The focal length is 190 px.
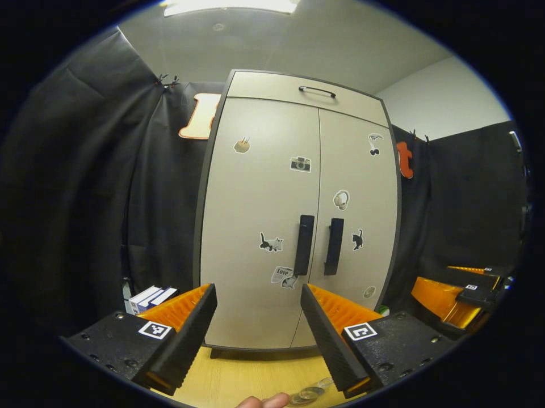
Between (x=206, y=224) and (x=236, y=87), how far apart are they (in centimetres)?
42.1

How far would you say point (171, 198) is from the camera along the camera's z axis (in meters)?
0.674

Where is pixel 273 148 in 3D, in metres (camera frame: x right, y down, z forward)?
(0.005, -0.143, 0.395)

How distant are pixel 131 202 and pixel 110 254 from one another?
0.269 metres

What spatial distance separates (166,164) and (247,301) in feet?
2.247

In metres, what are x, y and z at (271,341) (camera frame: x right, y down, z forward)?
(0.005, 0.426, 0.357)

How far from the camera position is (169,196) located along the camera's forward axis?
673 millimetres

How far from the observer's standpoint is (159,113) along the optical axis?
66.8 centimetres

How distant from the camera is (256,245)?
1.220 feet

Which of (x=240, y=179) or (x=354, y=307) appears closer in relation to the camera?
(x=354, y=307)

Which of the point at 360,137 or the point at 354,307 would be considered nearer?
the point at 354,307

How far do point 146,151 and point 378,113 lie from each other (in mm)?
918

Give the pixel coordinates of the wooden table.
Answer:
[250,374]

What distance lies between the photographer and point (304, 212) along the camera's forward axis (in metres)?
0.391

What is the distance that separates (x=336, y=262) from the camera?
0.363 metres

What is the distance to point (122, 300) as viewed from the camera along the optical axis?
0.467 m

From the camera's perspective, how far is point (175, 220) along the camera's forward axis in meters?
0.673

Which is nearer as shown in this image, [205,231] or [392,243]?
[205,231]

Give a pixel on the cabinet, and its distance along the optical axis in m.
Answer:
(296,215), 0.388 m
